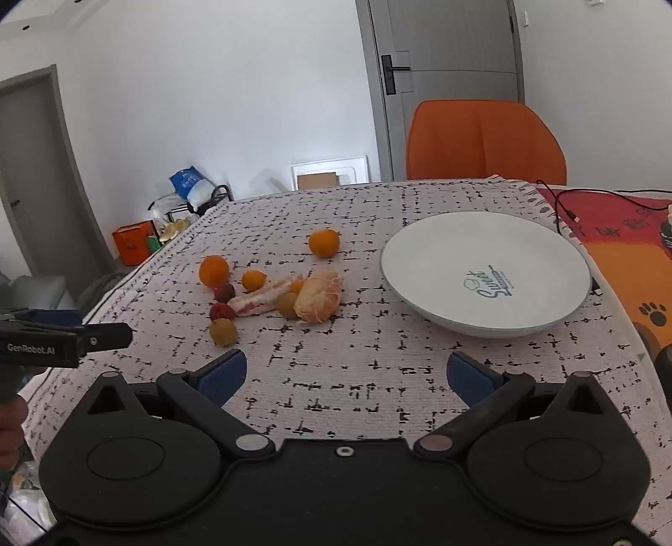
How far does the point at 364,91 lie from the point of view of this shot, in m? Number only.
1.512
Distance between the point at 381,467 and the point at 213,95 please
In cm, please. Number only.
211.1
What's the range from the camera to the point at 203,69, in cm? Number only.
149.4
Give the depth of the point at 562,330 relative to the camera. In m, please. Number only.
0.222
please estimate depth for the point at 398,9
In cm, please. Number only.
119.3
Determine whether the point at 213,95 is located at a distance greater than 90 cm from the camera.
yes
